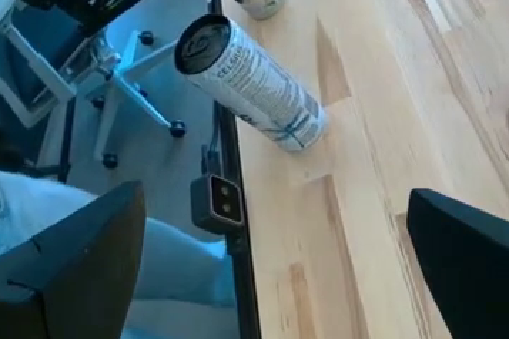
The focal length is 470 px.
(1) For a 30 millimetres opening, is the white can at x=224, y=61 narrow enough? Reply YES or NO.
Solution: NO.
